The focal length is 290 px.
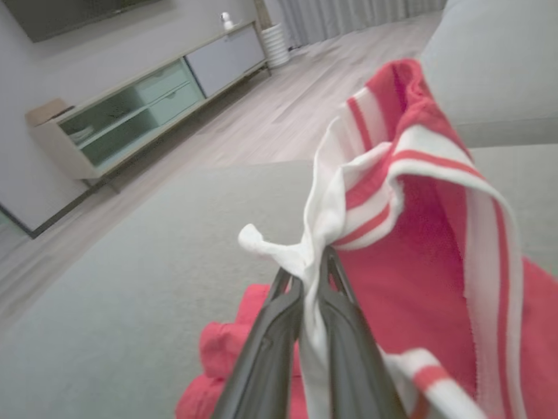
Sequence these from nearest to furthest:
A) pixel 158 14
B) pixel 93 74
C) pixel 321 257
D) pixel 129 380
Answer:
pixel 321 257
pixel 129 380
pixel 93 74
pixel 158 14

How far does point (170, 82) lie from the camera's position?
215.0cm

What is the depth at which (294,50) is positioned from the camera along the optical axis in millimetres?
3697

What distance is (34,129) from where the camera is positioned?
1813 mm

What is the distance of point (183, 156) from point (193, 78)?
2.196ft

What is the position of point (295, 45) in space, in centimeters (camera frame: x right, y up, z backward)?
(21.8, 208.9, -382.0)

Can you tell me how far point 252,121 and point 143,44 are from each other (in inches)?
42.87

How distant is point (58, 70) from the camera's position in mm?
1930

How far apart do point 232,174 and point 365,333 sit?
49.0 cm

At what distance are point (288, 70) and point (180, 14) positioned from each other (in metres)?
1.02

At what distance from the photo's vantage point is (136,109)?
6.698ft

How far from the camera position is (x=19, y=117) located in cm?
180.0

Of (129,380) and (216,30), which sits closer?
(129,380)

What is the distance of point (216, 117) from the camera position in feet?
8.17

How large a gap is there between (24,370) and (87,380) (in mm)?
134

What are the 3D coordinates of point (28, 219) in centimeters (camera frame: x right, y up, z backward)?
(-151.7, -6.1, -184.8)

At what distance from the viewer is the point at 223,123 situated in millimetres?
2293

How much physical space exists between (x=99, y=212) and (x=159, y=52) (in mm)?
1409

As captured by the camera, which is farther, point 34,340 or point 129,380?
point 34,340

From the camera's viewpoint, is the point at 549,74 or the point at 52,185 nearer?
the point at 549,74

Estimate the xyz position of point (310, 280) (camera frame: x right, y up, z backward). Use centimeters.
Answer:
(1.0, -2.2, -8.6)

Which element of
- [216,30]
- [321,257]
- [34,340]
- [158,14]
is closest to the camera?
[321,257]

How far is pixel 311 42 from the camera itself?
3.69 meters
